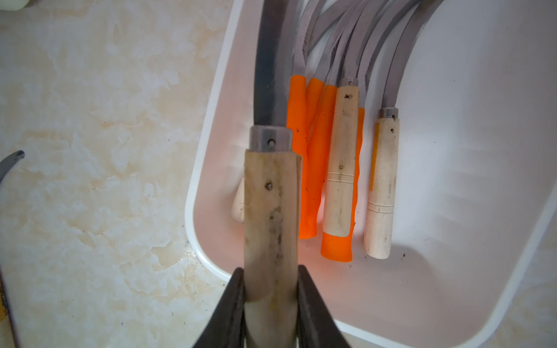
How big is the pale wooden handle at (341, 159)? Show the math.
Real size ≈ 12.9 cm
Opposite edges: (335, 235), (347, 86)
Apparent size = √((347 - 335)² + (235 - 86)²) = 149 px
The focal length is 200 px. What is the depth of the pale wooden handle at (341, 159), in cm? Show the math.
Distance = focal length × real size / apparent size = 200 × 12.9 / 149 = 17.3 cm
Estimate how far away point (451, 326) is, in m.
0.154
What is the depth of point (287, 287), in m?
0.068
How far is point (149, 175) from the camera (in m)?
0.243
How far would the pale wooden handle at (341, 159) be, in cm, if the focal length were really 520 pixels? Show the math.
Distance = focal length × real size / apparent size = 520 × 12.9 / 149 = 45.0 cm
